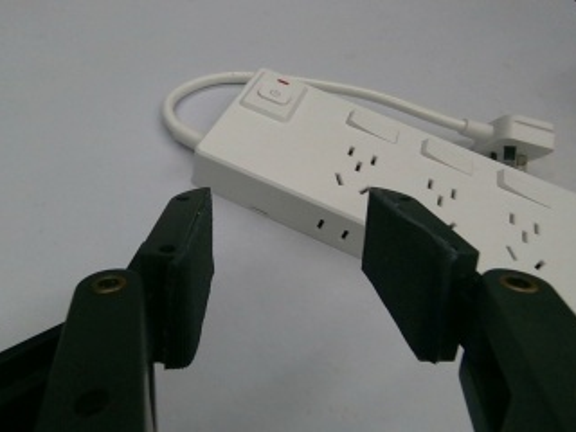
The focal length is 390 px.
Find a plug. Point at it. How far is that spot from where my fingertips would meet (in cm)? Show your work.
Where the fingertips would meet: at (296, 242), depth ≈ 11.4 cm
Plug: at (519, 139), depth ≈ 23.0 cm
Forward = object depth - fingertip depth = 23.0 - 11.4 = 11.6 cm
Right of the fingertips ≈ 14.2 cm
Down from the fingertips ≈ -5.3 cm
Straight-line distance = √(forward² + right² + down²) = √(11.6² + 14.2² + (-5.3)²) = 19.1 cm
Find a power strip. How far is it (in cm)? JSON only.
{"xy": [296, 150], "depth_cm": 20.0}
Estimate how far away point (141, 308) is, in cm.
6.6
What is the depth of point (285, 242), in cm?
19.5
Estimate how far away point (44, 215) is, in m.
0.181
